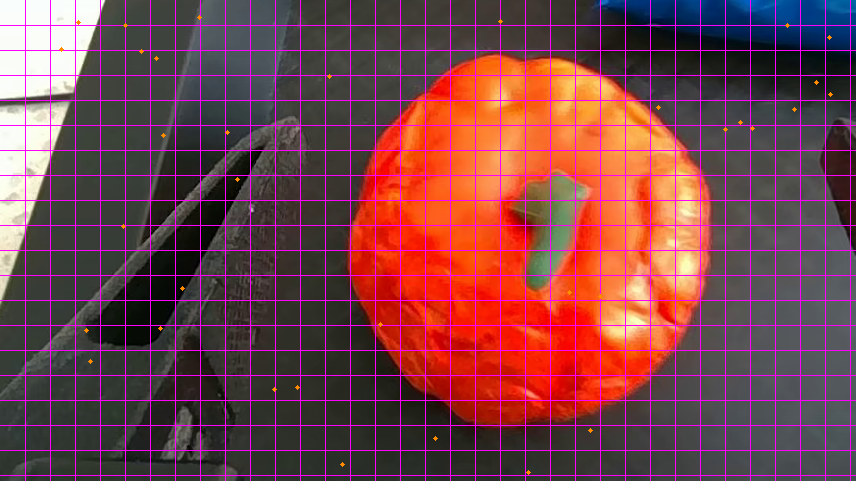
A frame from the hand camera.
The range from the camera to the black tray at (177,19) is seven inches.
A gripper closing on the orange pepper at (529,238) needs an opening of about three inches.
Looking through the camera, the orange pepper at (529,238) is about five inches away.
